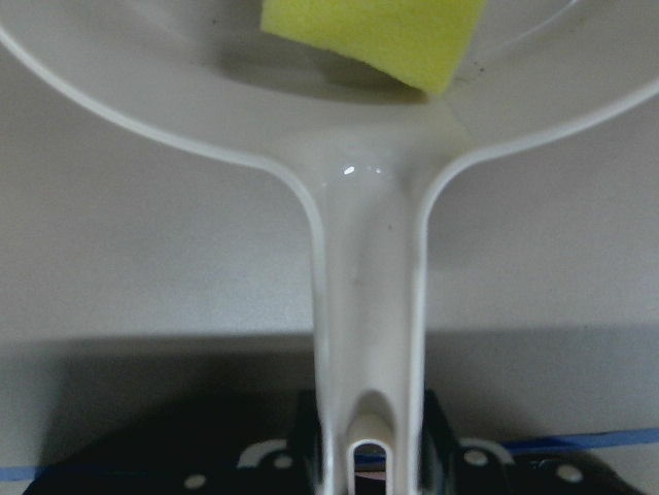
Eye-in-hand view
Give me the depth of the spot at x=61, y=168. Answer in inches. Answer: Its depth is about 7.3 in.
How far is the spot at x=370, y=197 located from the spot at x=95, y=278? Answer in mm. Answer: About 125 mm, straight-line.
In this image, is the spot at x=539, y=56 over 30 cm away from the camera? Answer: no
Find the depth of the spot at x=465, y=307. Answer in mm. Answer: Looks like 209 mm.
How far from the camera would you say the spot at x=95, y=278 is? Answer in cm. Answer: 20.6 cm, roughly.
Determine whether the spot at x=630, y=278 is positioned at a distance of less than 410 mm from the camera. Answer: yes
